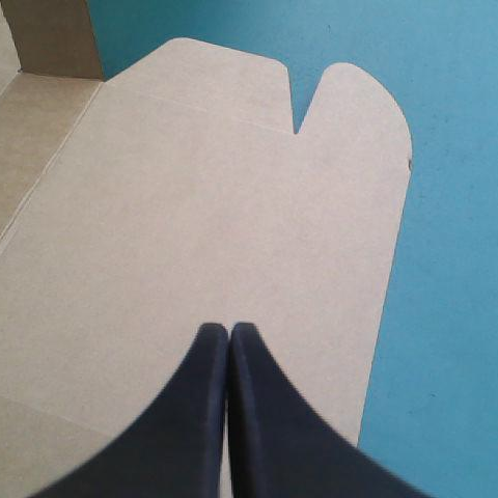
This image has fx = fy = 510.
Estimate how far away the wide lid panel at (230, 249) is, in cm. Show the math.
Actual size ≈ 28.2 cm
Edges: (24, 208), (386, 280)
Size in the image = sqrt((386 - 24)^2 + (280 - 208)^2) = 369 px
Distance = focal length * actual size / size in the image = 510 * 28.2 / 369 = 39.0 cm
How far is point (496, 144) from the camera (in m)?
0.442
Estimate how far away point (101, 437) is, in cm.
31.4
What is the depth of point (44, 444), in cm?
31.1
